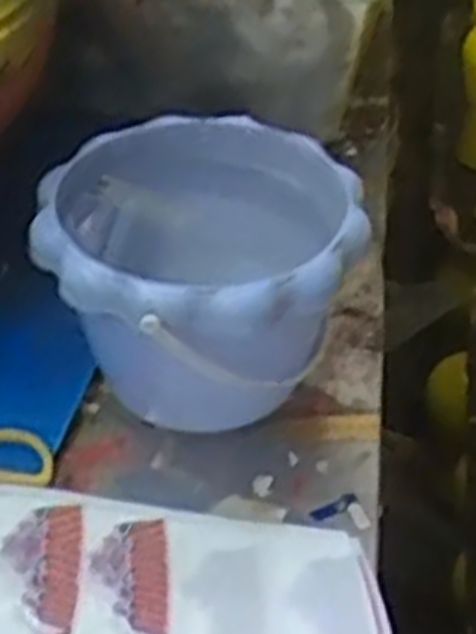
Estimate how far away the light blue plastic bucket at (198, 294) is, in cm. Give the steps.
Edge pixels: (29, 240), (370, 240)
Physical span ≈ 17.0 cm
Apparent span = 370 - 29 = 341 px
Focal length ≈ 1120 px
Depth = focal length · physical span / apparent span = 1120 · 17.0 / 341 = 55.8 cm
